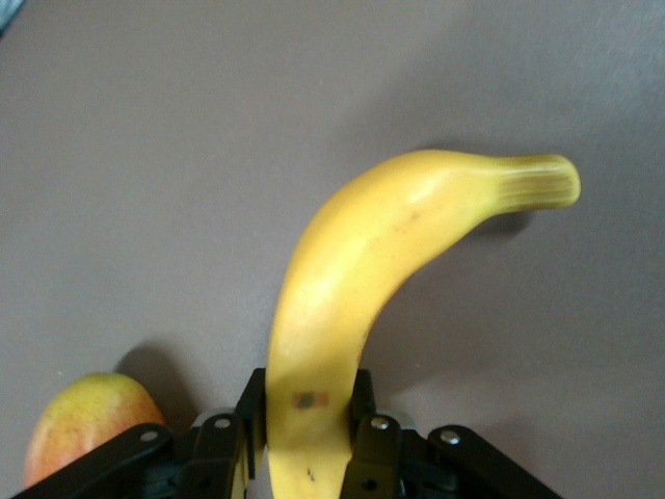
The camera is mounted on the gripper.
**Question:** In this picture, how far from the camera is the surface at (100, 75)?
**Answer:** 19.4 centimeters.

**Question:** what depth is the surface at (234, 234) at
**Answer:** I'd estimate 18.3 centimeters.

**Question:** Answer this for the image: the surface at (380, 115) closer to the camera than the surface at (358, 479)? Yes or no?
**Answer:** No

**Question:** Next, the distance between the surface at (112, 140) and the surface at (358, 479).
**Answer:** I'd say 18.8 centimeters.

**Question:** Which of the two, the surface at (112, 140) or the surface at (468, 400), is further from the camera?
**Answer:** Farther: the surface at (112, 140)

**Question:** Say the depth of the surface at (193, 89).
**Answer:** The surface at (193, 89) sits about 18.2 centimeters away.

